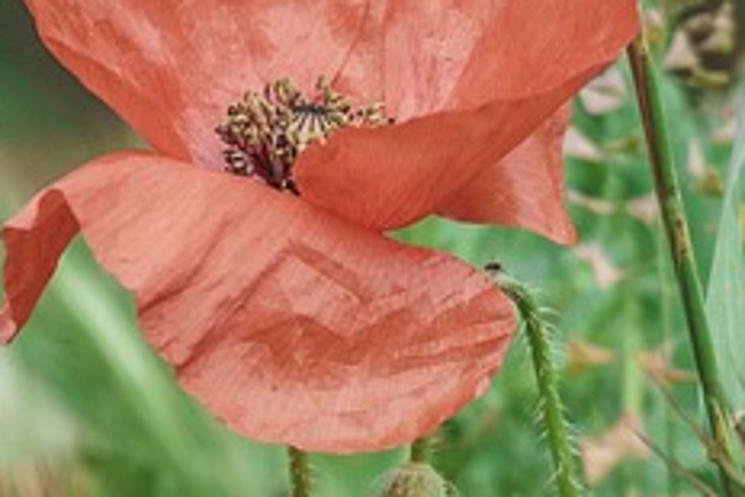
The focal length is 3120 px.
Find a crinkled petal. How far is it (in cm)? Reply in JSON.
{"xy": [271, 299], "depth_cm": 26.6}
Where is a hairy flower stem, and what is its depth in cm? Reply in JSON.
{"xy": [563, 463], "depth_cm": 27.4}
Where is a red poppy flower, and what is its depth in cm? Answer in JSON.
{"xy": [309, 113], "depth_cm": 29.6}
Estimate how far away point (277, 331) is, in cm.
26.6
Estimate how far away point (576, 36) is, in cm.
26.2
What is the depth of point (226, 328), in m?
0.265
